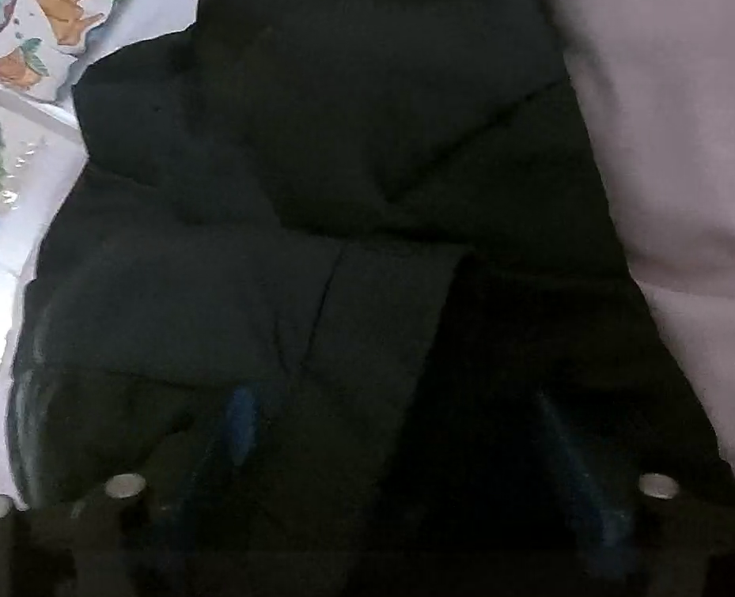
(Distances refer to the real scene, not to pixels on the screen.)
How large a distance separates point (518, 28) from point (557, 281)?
3.01 inches

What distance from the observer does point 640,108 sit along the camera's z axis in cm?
11.3

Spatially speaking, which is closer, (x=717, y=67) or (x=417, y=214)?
(x=717, y=67)

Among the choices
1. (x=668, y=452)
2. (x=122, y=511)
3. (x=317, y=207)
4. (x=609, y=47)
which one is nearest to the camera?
(x=122, y=511)

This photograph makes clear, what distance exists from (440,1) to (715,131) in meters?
0.095

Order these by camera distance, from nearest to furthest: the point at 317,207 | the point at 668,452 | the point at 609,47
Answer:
the point at 668,452
the point at 609,47
the point at 317,207

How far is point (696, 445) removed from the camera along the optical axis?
0.300ft

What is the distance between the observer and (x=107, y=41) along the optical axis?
1.490 ft

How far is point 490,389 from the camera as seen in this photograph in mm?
124

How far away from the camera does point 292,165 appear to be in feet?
0.550

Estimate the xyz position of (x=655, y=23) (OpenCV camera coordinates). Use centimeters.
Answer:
(8.1, -7.6, 10.2)

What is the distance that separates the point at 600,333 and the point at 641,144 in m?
0.055

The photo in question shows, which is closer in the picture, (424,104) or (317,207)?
(424,104)

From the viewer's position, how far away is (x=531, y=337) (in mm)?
123

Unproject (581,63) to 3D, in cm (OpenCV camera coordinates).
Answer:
(6.6, -7.2, 12.6)

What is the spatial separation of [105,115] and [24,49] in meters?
0.292

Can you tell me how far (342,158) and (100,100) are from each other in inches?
11.15

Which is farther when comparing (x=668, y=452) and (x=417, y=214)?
(x=417, y=214)

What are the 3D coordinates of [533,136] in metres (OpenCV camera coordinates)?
(0.046, -0.045, 0.124)

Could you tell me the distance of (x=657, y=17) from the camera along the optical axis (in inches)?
3.98

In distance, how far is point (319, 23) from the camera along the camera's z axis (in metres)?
0.158

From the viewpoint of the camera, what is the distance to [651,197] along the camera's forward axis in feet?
0.377

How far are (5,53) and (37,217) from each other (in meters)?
0.355
